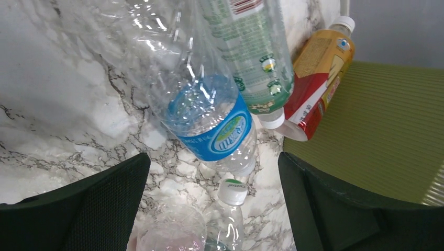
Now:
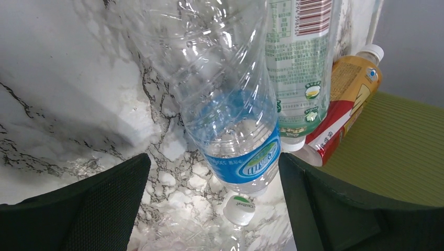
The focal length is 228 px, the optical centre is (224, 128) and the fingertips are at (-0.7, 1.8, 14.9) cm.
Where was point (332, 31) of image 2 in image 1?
[271, 5]
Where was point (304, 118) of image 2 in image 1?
[269, 92]
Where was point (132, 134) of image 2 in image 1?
[110, 127]
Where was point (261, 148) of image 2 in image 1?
[225, 123]
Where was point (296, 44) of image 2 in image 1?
[237, 22]
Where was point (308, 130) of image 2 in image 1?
[278, 103]
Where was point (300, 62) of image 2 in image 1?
[247, 38]
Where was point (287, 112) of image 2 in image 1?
[251, 88]
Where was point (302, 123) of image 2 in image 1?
[268, 96]
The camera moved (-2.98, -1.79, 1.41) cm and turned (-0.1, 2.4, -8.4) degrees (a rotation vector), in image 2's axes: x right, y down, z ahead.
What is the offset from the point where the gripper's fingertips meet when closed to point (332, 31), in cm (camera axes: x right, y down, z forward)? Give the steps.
Same point in image 1: (271, 5)
Lens distortion: small
With the camera's turn undone = (271, 5) rotated by (0.1, -2.4, 8.4) degrees = (278, 13)
Shift in x = 278 - 332 = -54 px
Pixels from centre = 278 - 224 = 54 px
Depth = (focal length · move right - pixels from centre · move ahead) / shift = (228 · (-2.98) - 54 · 1.41) / (-54) = (-679.44 - 76.14) / (-54) = -755.58 / (-54) = 14.0 cm
Right of the camera ≈ 6.8 cm
Down from the camera ≈ -6.0 cm
From the fingertips = (right, down, depth) - fingertips = (6.8, -6.0, 14.0) - (-0.7, 1.8, 14.9) = (7.5, -7.8, -0.9) cm
Between the fingers? no
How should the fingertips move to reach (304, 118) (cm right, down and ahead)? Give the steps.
Same point in image 1: (269, 92)
Lens distortion: small
With the camera's turn undone = (269, 92) rotated by (0.1, -2.4, 8.4) degrees = (264, 98)
Shift in x = 264 - 304 = -40 px
Pixels from centre = 264 - 224 = 40 px
Depth = (focal length · move right - pixels from centre · move ahead) / shift = (228 · (-2.98) - 40 · 1.41) / (-40) = (-679.44 - 56.4) / (-40) = -735.84 / (-40) = 18.4 cm
Right of the camera = (x - centre x) · depth / focal length = (304 - 224) · 18.4 / 228 = 6.5 cm
Down from the camera = (y - centre y) · depth / focal length = (118 - 128) · 18.4 / 228 = -0.8 cm
From the fingertips = (right, down, depth) - fingertips = (6.5, -0.8, 18.4) - (-0.7, 1.8, 14.9) = (7.2, -2.6, 3.5) cm
Between the fingers? no
